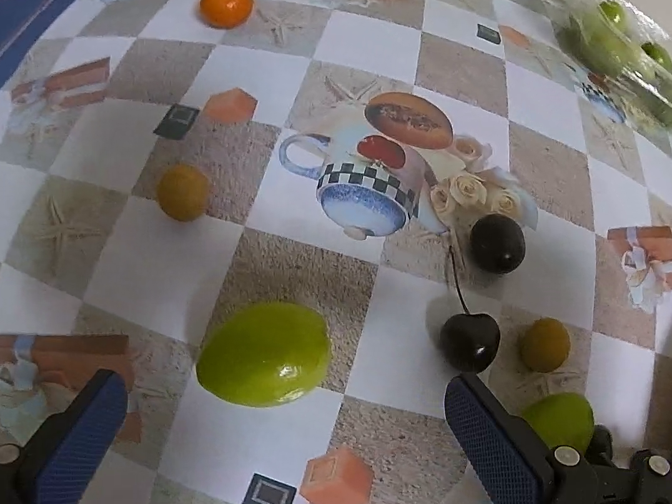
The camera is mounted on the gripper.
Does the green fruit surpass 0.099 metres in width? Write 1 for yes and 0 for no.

0

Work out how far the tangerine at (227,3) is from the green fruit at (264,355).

0.219 metres.

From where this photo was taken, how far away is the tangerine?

0.210 metres.

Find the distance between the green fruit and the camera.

0.130 metres.

